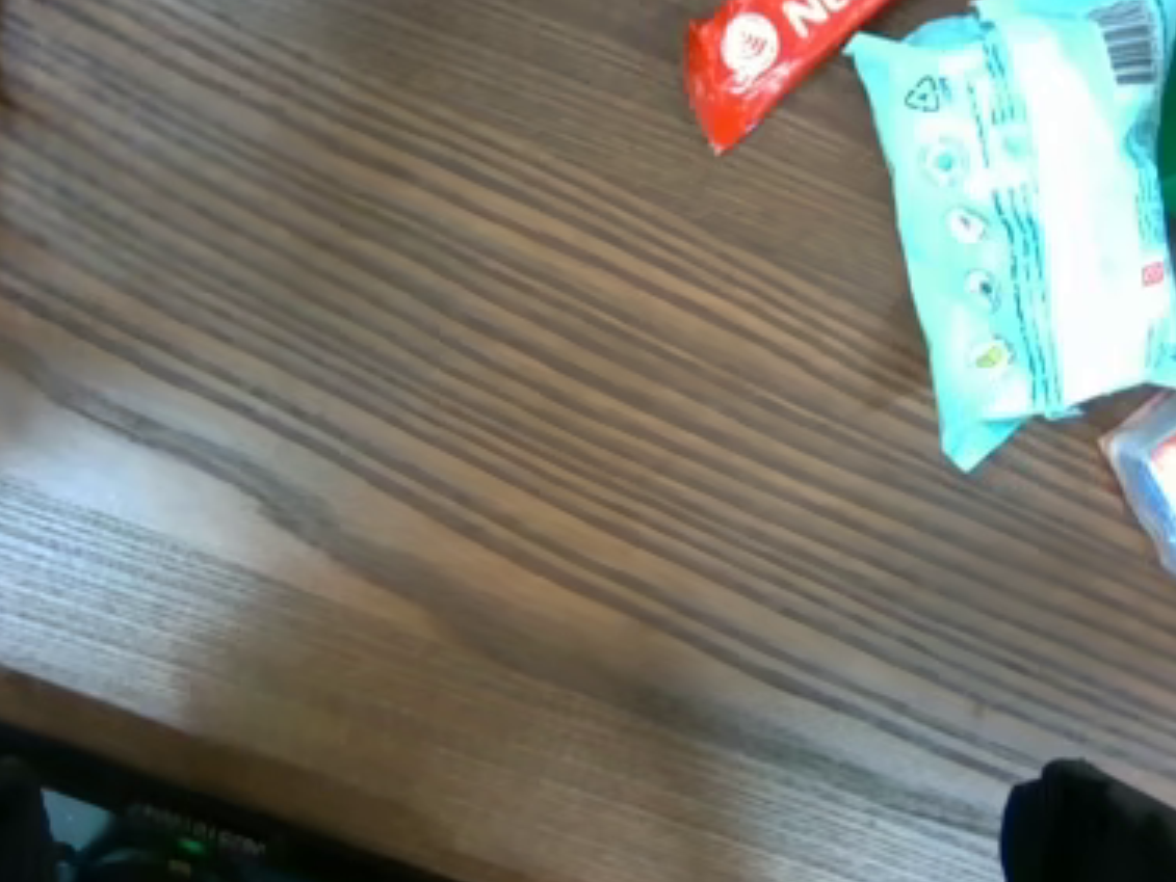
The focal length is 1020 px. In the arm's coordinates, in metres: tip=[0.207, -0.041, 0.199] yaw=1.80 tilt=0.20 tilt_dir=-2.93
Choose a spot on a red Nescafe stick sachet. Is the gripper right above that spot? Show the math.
Red Nescafe stick sachet: at (784, 23)
Going straight down, the gripper lands at: (537, 388)
Error right in the picture: about 0.065 m
Error up in the picture: about 0.101 m
Picture right, in the arm's axes = (cos(yaw), sin(yaw)) = (cos(1.80), sin(1.80)) = (-0.227, 0.974)
Picture up, in the arm's axes = (-sin(yaw), cos(yaw)) = (-0.974, -0.227)
Move = error right * picture right + error up * picture up = 0.065 * (-0.227, 0.974) + 0.101 * (-0.974, -0.227) = (-0.113, 0.040) m
Target = tip + move = (0.207, -0.041) + (-0.113, 0.040) = (0.094, -0.001) m
Length of the move = sqrt((-0.113)^2 + 0.040^2) = 0.120 m
Lined up (within 0.02 m)? 0.120 >= 0.02, so no
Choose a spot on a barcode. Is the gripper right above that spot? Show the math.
Barcode: at (1124, 20)
Going straight down, the gripper lands at: (537, 388)
Error right in the picture: about 0.142 m
Error up in the picture: about 0.099 m
Picture right, in the arm's axes = (cos(yaw), sin(yaw)) = (cos(1.80), sin(1.80)) = (-0.227, 0.974)
Picture up, in the arm's axes = (-sin(yaw), cos(yaw)) = (-0.974, -0.227)
Move = error right * picture right + error up * picture up = 0.142 * (-0.227, 0.974) + 0.099 * (-0.974, -0.227) = (-0.129, 0.116) m
Target = tip + move = (0.207, -0.041) + (-0.129, 0.116) = (0.078, 0.075) m
Length of the move = sqrt((-0.129)^2 + 0.116^2) = 0.173 m
Lined up (within 0.02 m)? 0.173 >= 0.02, so no
